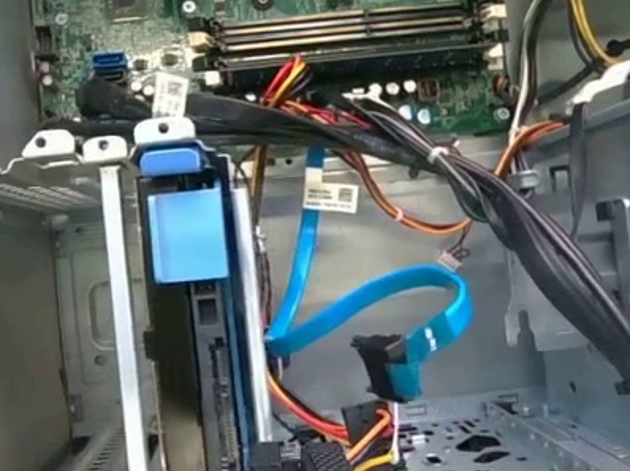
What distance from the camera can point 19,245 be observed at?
0.270 metres

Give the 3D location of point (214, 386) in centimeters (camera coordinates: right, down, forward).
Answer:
(-3.0, 4.5, 18.5)

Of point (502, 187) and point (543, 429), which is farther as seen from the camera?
point (543, 429)

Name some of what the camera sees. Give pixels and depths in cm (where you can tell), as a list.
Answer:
- disk (203, 367): 18.5 cm
- blue flat cable (374, 294)

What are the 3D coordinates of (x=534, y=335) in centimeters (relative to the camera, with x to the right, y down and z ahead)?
(9.9, 4.6, 29.6)

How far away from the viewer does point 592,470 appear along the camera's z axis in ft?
0.792

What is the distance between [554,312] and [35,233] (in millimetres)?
247

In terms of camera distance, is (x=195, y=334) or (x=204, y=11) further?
(x=204, y=11)

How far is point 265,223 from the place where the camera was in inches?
13.15

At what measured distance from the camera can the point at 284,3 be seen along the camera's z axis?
1.076ft

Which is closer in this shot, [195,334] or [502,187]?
[195,334]

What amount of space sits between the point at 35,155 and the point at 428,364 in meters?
0.241

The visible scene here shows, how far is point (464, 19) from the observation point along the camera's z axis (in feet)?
1.076

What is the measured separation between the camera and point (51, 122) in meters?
0.291

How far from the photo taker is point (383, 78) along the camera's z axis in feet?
1.066

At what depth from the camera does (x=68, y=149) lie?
0.577 ft

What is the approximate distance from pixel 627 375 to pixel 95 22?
286mm

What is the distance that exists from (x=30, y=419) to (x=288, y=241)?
15.5cm
